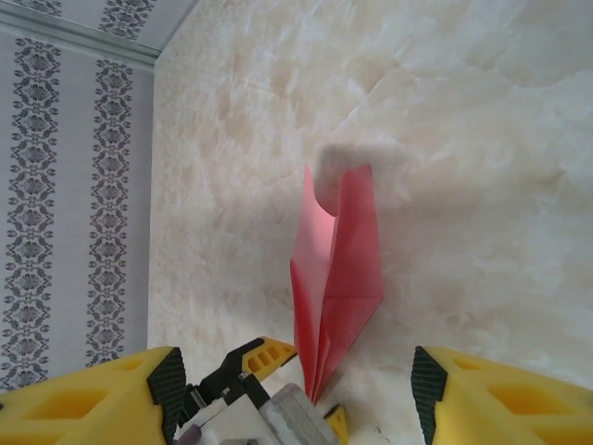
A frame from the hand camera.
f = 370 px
Q: How far does the TCP still need to travel forward to reach the level of the pink-red paper plane at (335, 278)? (Unit: centimetres) No need to be exact. Spell it out.
A: sixteen centimetres
Q: Would the gripper have to move left or right to meet the pink-red paper plane at (335, 278)?
A: right
